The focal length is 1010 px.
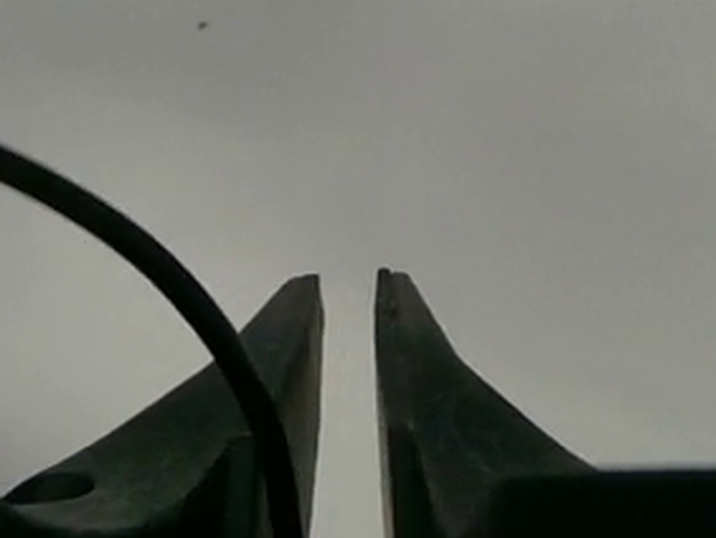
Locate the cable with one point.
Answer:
[24, 171]

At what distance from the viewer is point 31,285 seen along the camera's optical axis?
1.657ft

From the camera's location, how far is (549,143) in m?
0.405

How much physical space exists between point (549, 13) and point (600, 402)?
174 millimetres

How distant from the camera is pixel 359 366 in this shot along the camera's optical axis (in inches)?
15.99

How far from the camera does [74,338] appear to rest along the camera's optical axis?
1.570 feet

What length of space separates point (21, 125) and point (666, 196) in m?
0.358

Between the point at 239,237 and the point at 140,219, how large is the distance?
6.1 centimetres

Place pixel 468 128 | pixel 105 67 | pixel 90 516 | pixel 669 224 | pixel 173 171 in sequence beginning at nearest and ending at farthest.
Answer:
1. pixel 90 516
2. pixel 669 224
3. pixel 468 128
4. pixel 173 171
5. pixel 105 67

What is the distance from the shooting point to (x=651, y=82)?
39.6 cm

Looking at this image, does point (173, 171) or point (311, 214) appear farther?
point (173, 171)

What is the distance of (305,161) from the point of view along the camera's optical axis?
45.9cm

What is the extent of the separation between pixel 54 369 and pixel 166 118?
13.5 cm

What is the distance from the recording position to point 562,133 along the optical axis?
0.405 m

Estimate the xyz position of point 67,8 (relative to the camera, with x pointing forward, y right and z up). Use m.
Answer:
(0.583, -0.171, 0.153)

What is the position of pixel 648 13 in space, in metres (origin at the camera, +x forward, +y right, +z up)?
(0.408, 0.121, 0.106)

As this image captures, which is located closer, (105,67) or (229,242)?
(229,242)

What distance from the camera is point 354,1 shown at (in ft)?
1.587
